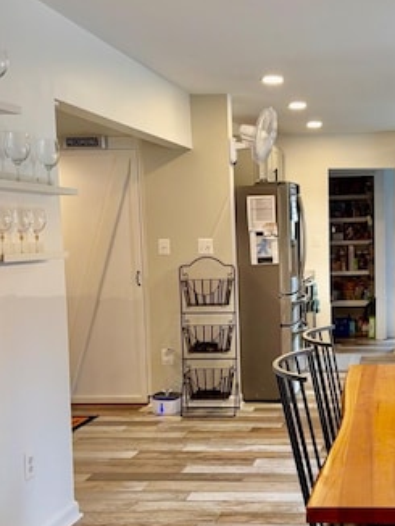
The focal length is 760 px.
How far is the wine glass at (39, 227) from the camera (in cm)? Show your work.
Edge pixels: (39, 207), (39, 252)
Real size ≈ 18.8 cm
Size in the image = 252 - 207 = 45 px
Depth = focal length × real size / size in the image = 760 × 18.8 / 45 = 317.5 cm
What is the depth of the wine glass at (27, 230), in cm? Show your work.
Edge pixels: (24, 207), (28, 253)
Real size ≈ 18.4 cm
Size in the image = √((28 - 24)² + (253 - 207)²) = 46 px
Depth = focal length × real size / size in the image = 760 × 18.4 / 46 = 304.0 cm
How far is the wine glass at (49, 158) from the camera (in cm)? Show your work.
Edge pixels: (49, 138), (49, 184)
Real size ≈ 19.7 cm
Size in the image = 184 - 138 = 46 px
Depth = focal length × real size / size in the image = 760 × 19.7 / 46 = 325.5 cm
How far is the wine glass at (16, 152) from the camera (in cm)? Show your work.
Edge pixels: (17, 131), (17, 180)
Real size ≈ 19.2 cm
Size in the image = 180 - 131 = 49 px
Depth = focal length × real size / size in the image = 760 × 19.2 / 49 = 297.8 cm
